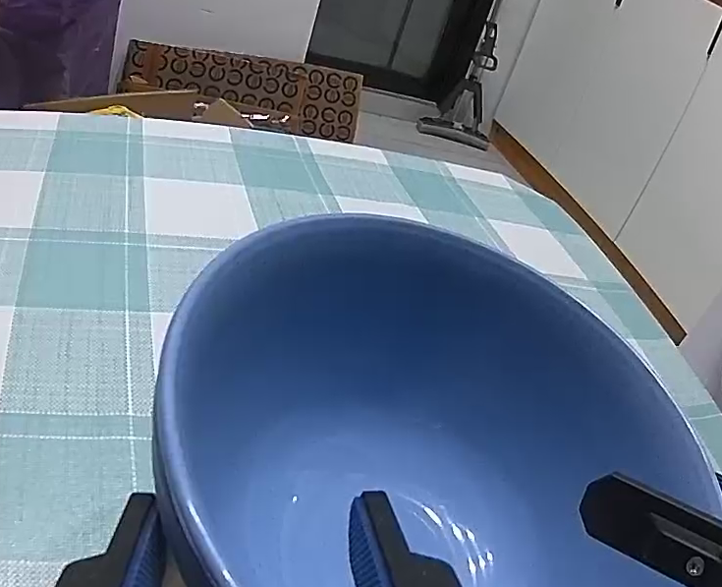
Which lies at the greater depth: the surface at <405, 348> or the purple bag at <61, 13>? The purple bag at <61, 13> is the more distant one.
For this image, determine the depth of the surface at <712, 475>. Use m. I'd say 0.164 m.
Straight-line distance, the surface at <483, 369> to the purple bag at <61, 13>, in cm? Close to 79.4 cm.
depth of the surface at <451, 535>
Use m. Looks like 0.197 m.
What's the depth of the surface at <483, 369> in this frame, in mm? Maybe 219 mm.
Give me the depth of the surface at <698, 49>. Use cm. It's 131.2 cm away.
